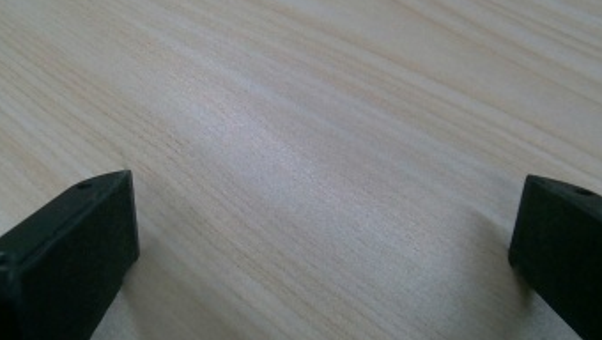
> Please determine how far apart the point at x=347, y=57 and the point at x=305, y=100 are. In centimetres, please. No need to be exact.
Roughly 2 centimetres.
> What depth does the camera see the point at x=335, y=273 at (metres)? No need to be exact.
Roughly 0.10 metres.
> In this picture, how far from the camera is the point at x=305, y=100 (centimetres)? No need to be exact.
Roughly 12 centimetres.
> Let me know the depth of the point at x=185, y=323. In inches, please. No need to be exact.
Roughly 4 inches.
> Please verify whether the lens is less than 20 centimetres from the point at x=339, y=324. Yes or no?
Yes.
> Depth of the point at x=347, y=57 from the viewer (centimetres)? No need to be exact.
Roughly 12 centimetres.
